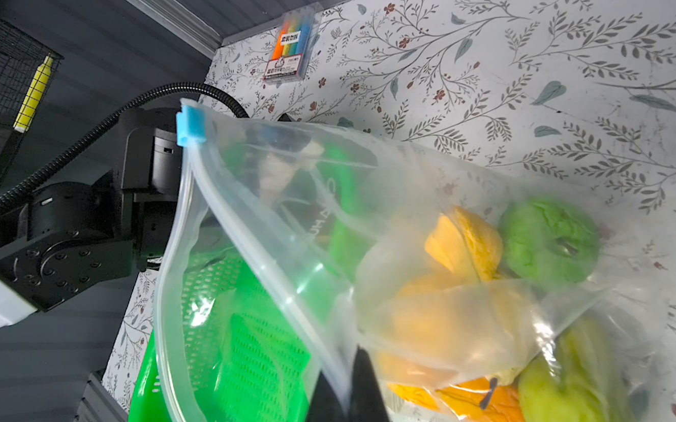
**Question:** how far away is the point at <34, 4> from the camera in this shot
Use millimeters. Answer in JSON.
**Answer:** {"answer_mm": 597}

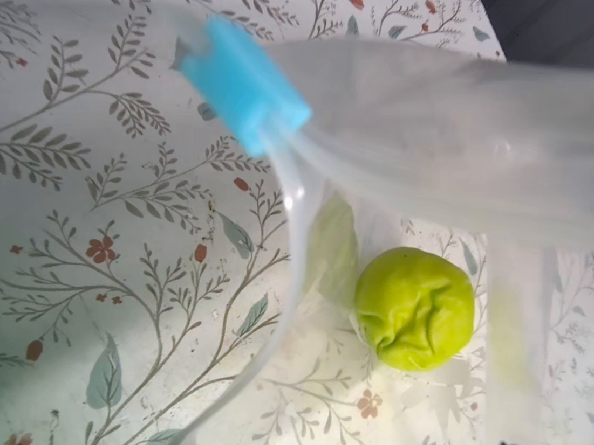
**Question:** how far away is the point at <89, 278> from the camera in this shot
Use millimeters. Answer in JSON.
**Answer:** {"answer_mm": 195}

